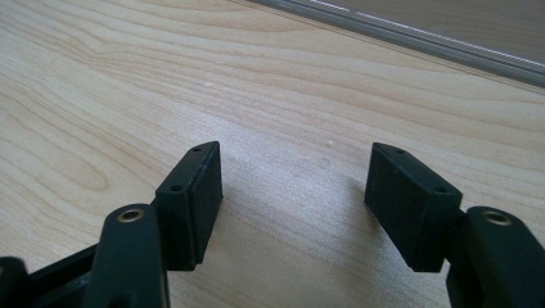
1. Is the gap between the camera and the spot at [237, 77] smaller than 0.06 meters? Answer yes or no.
no
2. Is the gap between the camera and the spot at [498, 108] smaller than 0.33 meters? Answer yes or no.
yes
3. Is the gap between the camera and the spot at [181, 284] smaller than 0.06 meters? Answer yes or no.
no
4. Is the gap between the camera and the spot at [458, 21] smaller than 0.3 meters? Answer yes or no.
yes
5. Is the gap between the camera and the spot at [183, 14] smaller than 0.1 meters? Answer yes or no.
no
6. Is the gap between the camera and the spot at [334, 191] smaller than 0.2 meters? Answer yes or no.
yes
